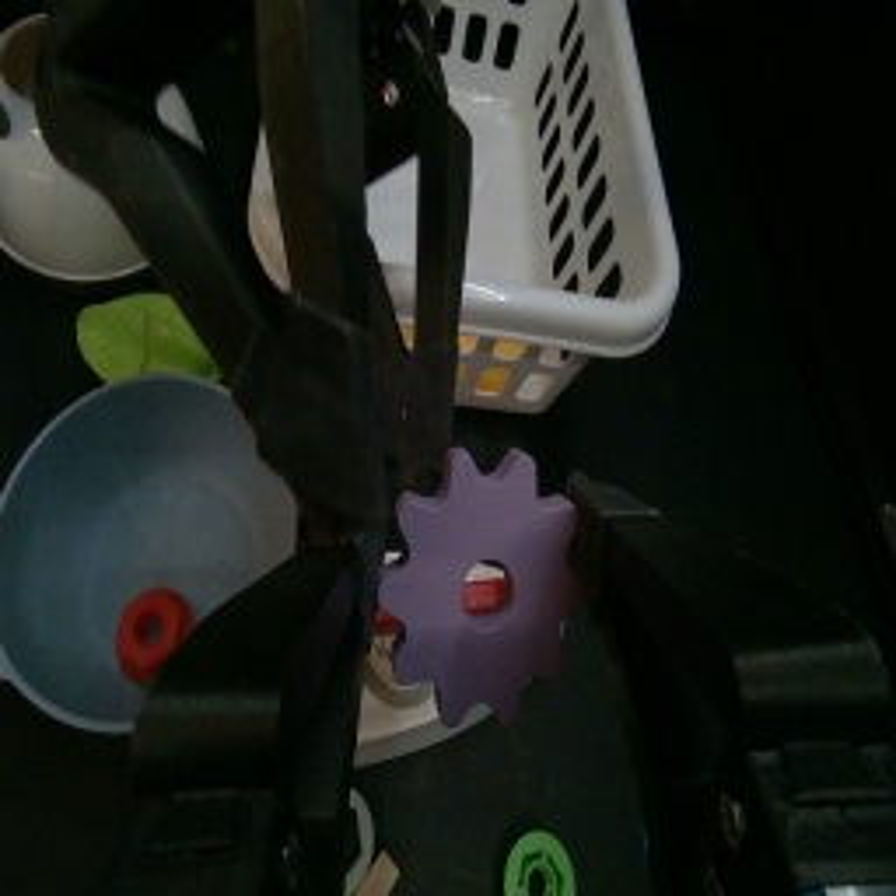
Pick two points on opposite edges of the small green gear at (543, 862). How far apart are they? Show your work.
Real size ≈ 3.1 cm
Endpoints: (505, 862), (572, 862)
Apparent size = 572 - 505 = 67 px
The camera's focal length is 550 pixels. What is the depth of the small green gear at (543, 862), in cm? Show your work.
Distance = focal length * real size / apparent size = 550 * 3.1 / 67 = 25.4 cm
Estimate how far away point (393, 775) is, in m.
0.258
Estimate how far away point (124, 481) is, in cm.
26.8
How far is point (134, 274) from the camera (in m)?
0.321
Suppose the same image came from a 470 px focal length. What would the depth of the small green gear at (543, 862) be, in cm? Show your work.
Distance = focal length * real size / apparent size = 470 * 3.1 / 67 = 21.7 cm
